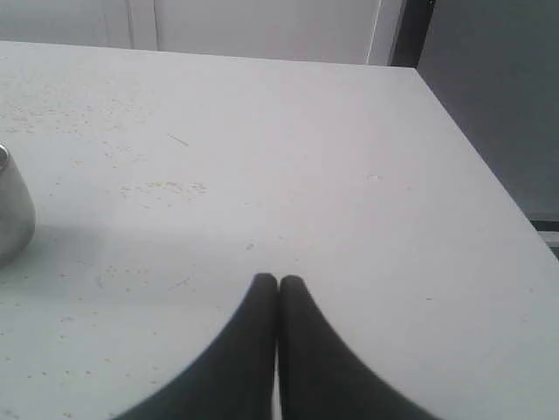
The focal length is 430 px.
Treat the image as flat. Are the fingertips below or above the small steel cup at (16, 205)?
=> In the image, the fingertips are below the small steel cup at (16, 205).
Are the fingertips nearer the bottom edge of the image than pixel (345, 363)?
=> No.
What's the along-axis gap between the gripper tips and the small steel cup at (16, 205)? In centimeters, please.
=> Around 18.0 cm forward.
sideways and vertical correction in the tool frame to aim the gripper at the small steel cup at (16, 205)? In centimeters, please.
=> Move 18.1 cm left and 4.0 cm down.
